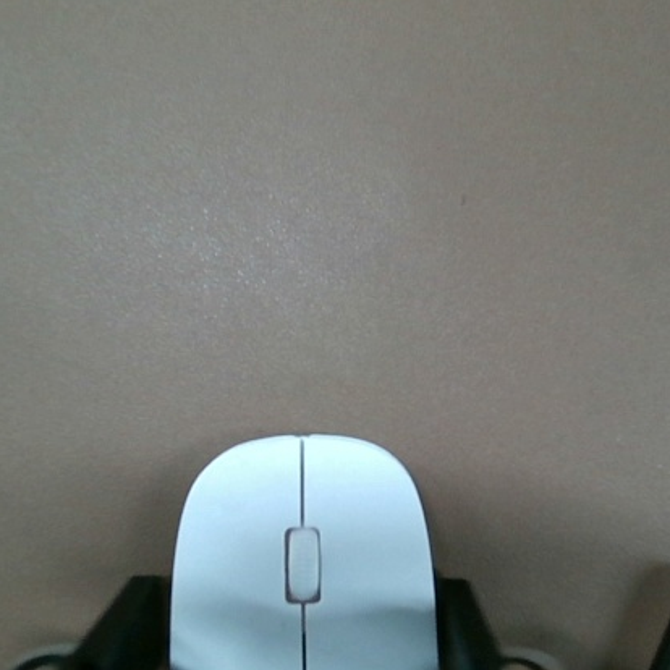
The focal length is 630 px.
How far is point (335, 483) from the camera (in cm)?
14.2
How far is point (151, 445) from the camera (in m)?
0.152
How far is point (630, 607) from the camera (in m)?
0.155
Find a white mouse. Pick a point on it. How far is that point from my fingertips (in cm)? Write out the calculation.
Where the fingertips would meet: pixel (299, 605), depth: about 16.4 cm
White mouse: pixel (306, 628), depth: about 13.3 cm
Forward = object depth - fingertip depth = 13.3 - 16.4 = -3.1 cm
Right of the fingertips: about 0.4 cm
Down from the fingertips: about -0.7 cm
Total distance = sqrt(forward^2 + right^2 + down^2) = sqrt((-3.1)^2 + 0.4^2 + (-0.7)^2) = 3.2 cm
